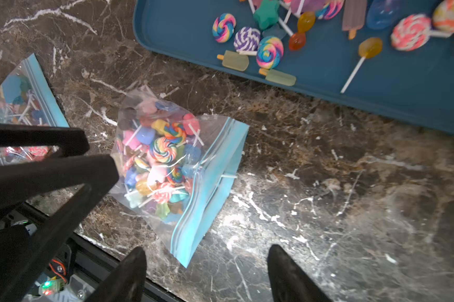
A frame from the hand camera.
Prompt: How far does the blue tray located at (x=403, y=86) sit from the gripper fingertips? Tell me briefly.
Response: Estimated at 201 millimeters.

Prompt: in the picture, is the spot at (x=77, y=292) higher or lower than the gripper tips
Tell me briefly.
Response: In the picture, the spot at (x=77, y=292) appears lower than the gripper tips.

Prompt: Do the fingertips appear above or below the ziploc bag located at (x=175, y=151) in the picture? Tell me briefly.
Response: In the picture, the fingertips are below the ziploc bag located at (x=175, y=151).

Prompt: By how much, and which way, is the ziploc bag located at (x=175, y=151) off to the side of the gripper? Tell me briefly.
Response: 36 millimeters left, roughly.

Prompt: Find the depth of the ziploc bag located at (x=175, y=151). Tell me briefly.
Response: About 194 millimeters.

